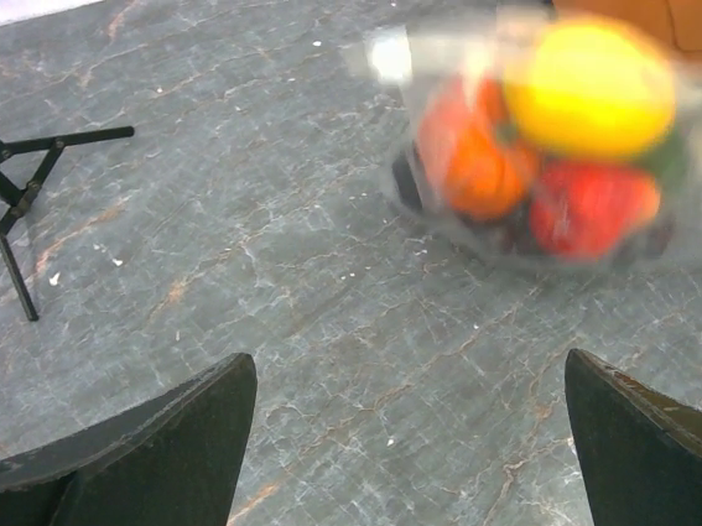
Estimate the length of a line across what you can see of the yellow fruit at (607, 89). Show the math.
Real span ≈ 7.8 cm
Endpoints: (504, 89), (674, 89)
Apparent span = 674 − 504 = 170 px
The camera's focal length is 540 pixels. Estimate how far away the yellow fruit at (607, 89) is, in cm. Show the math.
Depth = focal length × real span / apparent span = 540 × 7.8 / 170 = 24.8 cm
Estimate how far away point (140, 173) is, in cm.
45.5
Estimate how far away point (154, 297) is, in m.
0.405
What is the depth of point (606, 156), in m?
0.262
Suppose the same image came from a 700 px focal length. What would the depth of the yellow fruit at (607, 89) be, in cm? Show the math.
Depth = focal length × real span / apparent span = 700 × 7.8 / 170 = 32.1 cm
